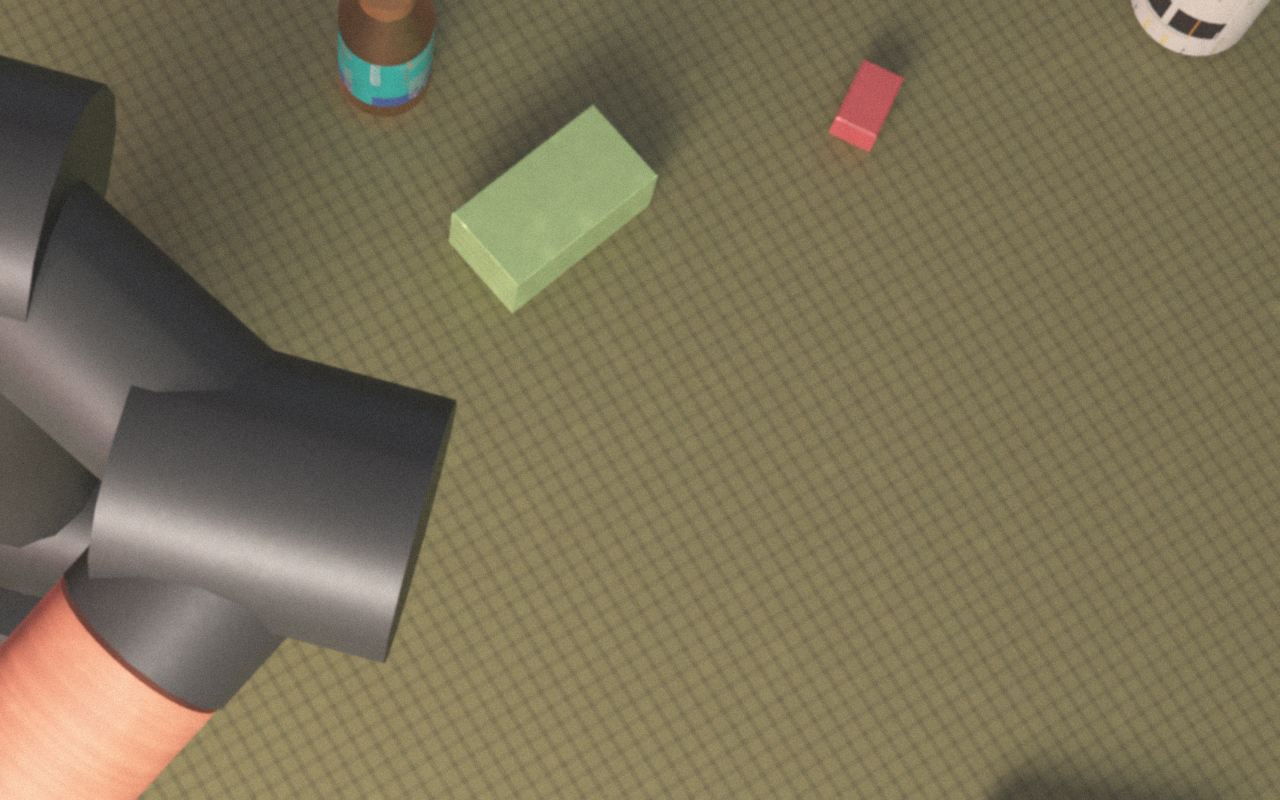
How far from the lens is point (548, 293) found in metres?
1.422

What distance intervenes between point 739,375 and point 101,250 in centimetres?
58.0

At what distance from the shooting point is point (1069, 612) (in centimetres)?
140.3

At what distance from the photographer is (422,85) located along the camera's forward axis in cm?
142.5

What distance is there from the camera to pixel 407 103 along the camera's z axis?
1.431m

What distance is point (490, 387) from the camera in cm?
140.3

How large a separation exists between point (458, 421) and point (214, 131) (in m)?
0.209

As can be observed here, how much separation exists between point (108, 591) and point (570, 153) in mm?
551

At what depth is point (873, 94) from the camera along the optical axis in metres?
1.450

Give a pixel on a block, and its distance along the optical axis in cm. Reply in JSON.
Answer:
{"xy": [552, 208], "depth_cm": 138.7}

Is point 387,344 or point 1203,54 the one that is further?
point 1203,54

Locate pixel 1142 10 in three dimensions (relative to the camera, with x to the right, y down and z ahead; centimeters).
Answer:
(28.4, -22.1, 149.0)

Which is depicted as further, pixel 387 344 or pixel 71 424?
pixel 387 344

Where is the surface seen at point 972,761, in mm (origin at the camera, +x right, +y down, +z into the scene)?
(174, 189, 1374)

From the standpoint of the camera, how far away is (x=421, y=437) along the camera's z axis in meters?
0.897

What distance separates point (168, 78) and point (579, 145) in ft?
0.757

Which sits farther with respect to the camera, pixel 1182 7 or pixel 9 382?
pixel 1182 7

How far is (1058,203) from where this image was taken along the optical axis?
1469 mm
